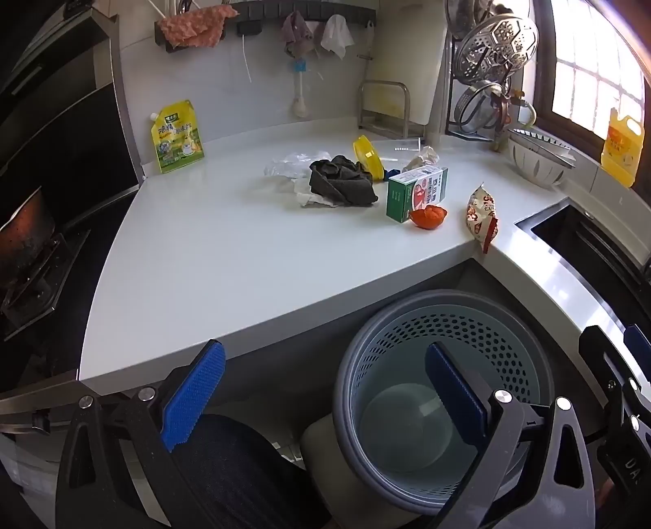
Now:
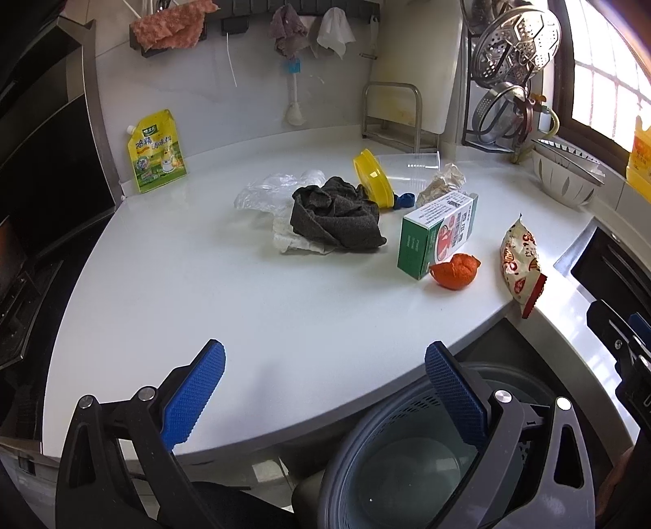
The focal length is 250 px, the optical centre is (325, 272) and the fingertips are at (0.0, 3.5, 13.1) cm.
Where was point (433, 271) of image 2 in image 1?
[411, 216]
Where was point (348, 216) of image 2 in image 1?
[351, 180]
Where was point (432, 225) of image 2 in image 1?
[408, 182]
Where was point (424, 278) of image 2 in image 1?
[406, 222]
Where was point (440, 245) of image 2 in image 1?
[416, 199]
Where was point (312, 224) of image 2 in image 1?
[326, 184]
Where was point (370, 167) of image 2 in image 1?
[366, 148]
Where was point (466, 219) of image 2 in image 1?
[437, 184]
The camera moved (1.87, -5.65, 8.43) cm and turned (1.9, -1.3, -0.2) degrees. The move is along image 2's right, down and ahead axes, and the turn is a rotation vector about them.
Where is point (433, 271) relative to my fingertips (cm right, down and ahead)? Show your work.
In image 1: (411, 216)
Lens distortion: too large to triangulate
Depth by eye ~ 19.4 cm
Right of the camera ~ 8.9 cm
Down from the camera ~ -0.1 cm
Offset = (right, down, depth) - fingertips = (8.9, -0.1, 19.4) - (0.0, 3.5, 13.1) = (8.9, -3.6, 6.3) cm
Is that point where the fingertips would close? no
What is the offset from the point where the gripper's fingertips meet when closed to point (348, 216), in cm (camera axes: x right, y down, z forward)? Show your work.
In image 1: (351, 180)
Lens distortion: too large to triangulate
Depth by eye ~ 23.0 cm
Right of the camera = (x - centre x) * depth / focal length = (348 - 325) * 23.0 / 250 = 2.1 cm
Down from the camera = (y - centre y) * depth / focal length = (216 - 272) * 23.0 / 250 = -5.2 cm
Offset = (right, down, depth) - fingertips = (2.1, -5.2, 23.0) - (0.0, 3.5, 13.1) = (2.1, -8.7, 9.9) cm
Is that point where the fingertips would close? no
